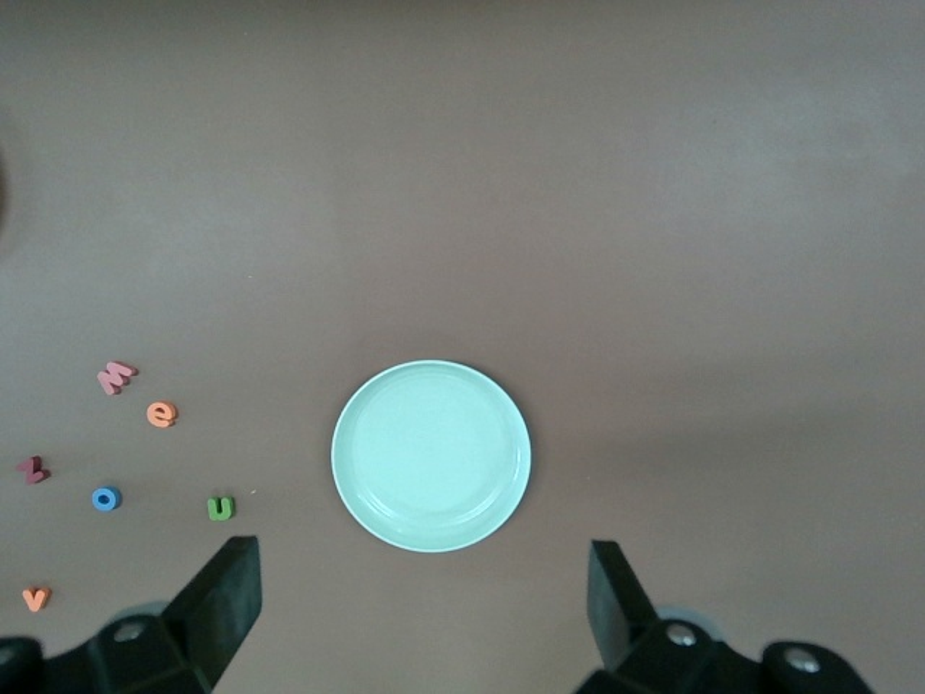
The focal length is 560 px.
Q: Not the length, the width: how wide is the green plate at x=429, y=454 (cm)?
A: 19.8cm, roughly.
Q: Checking: how far is the green plate at x=429, y=454 from my camera right now (cm)?
A: It's roughly 57.4cm from the lens.
